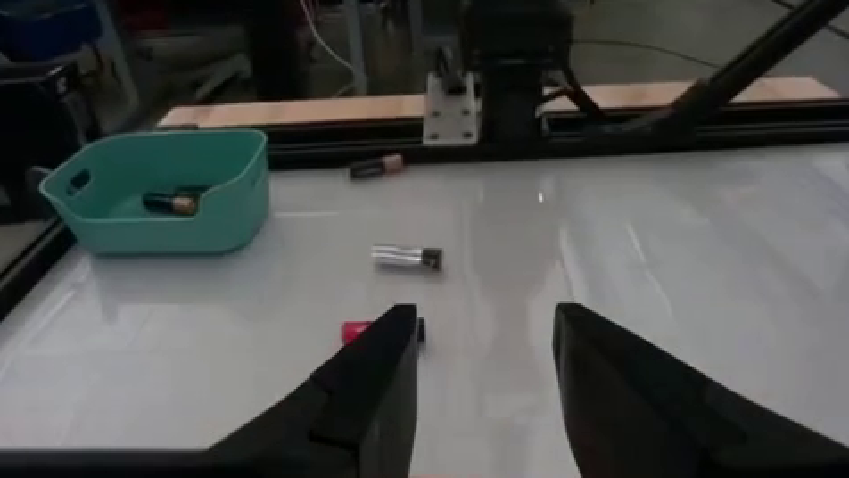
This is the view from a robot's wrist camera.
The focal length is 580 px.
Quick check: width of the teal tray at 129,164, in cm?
15.9
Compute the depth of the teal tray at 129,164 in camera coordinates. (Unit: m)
0.489
